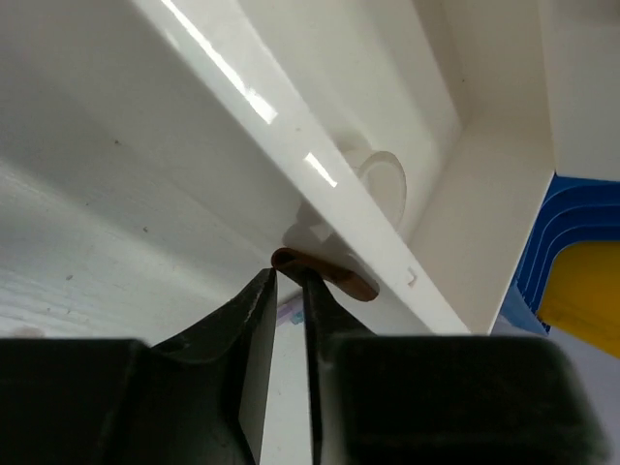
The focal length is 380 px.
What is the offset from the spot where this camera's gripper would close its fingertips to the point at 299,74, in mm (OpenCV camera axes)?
(4, -89, 20)

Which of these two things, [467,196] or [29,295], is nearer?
[29,295]

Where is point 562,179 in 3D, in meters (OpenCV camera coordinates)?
(0.228, -0.050, 0.331)

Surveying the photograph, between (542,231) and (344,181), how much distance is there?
1.173 ft

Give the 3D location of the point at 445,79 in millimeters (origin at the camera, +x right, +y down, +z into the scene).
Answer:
(88, -96, 232)

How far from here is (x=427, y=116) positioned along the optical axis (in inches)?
9.38

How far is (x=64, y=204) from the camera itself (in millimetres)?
175

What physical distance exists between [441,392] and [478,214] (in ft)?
0.773

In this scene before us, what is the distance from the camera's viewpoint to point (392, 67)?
0.672 feet

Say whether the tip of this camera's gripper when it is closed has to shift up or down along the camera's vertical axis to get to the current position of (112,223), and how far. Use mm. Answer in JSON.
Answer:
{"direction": "up", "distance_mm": 23}

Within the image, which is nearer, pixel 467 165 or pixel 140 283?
pixel 140 283

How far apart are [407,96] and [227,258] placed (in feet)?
0.491

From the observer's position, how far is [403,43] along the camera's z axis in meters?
0.201

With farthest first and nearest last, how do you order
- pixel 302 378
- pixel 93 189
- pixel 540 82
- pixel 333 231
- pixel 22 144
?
1. pixel 302 378
2. pixel 540 82
3. pixel 93 189
4. pixel 22 144
5. pixel 333 231

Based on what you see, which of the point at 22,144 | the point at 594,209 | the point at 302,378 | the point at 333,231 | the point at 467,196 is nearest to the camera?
the point at 333,231

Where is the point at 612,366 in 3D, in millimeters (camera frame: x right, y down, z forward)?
(586, 247, 712)

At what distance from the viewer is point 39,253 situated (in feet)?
0.562

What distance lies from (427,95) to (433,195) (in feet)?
0.230

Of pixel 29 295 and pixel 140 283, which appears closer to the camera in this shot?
pixel 29 295

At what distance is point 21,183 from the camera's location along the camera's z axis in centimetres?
16.2

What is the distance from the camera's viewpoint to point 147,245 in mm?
209

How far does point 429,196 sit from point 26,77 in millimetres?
235

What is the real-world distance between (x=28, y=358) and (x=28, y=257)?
16.7 cm

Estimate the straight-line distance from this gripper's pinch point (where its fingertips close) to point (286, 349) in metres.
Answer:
0.181

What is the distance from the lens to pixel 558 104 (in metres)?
0.192

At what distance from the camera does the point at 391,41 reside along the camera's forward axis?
0.197m

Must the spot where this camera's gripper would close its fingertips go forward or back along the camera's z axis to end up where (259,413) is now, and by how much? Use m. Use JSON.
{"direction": "back", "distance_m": 0.048}
